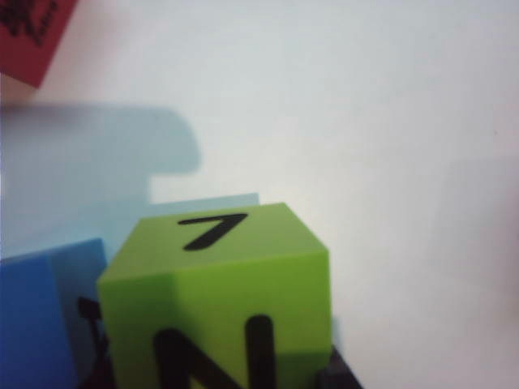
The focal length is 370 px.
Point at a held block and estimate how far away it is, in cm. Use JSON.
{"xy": [215, 301], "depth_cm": 7.1}
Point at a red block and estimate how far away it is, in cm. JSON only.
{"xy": [32, 33], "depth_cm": 12.7}
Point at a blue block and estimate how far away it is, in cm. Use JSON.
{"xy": [40, 317], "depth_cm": 9.8}
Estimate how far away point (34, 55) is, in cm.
13.4
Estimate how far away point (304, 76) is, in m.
0.161
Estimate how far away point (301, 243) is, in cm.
8.0
